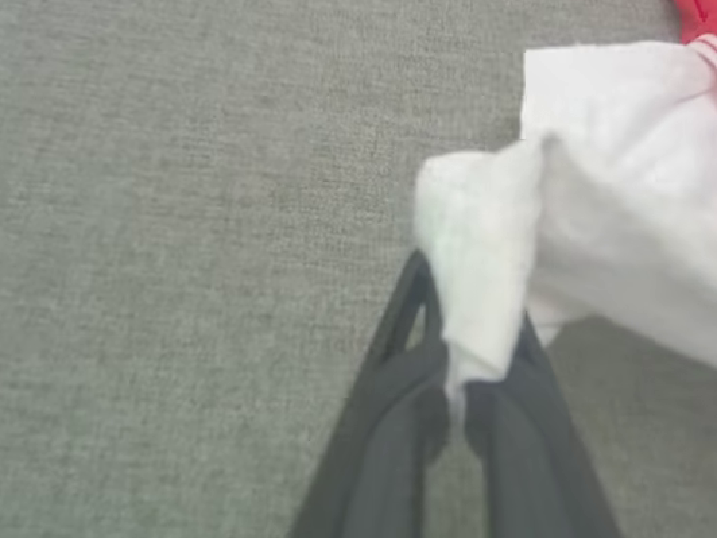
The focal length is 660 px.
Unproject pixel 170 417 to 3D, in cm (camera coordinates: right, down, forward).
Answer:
(-3.6, 2.8, 13.8)

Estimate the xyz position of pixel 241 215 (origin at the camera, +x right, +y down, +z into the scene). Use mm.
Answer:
(-26, -13, 158)

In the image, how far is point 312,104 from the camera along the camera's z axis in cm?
17.3

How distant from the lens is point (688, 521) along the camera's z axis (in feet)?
0.434

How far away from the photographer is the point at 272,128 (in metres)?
0.169

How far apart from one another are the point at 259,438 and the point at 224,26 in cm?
11.3

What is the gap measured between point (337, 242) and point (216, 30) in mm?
75

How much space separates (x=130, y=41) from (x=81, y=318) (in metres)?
0.079

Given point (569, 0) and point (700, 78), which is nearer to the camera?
point (700, 78)

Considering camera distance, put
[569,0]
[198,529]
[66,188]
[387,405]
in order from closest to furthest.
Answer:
1. [387,405]
2. [198,529]
3. [66,188]
4. [569,0]

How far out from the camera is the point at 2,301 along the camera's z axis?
0.147 m

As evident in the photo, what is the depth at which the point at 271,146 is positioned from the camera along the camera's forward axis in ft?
0.546

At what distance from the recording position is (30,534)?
130 mm

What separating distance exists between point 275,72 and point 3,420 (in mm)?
100

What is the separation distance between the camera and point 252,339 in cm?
14.5

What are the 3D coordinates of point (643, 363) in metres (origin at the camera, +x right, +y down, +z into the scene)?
(0.065, 0.022, 0.146)

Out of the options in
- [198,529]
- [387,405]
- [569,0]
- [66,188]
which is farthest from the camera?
[569,0]

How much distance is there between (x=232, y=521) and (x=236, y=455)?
0.012 meters

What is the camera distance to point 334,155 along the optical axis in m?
0.166

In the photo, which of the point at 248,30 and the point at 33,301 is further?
the point at 248,30

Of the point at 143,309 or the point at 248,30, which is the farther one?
the point at 248,30

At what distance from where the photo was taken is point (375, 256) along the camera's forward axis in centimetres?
15.4

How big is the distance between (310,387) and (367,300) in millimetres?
22
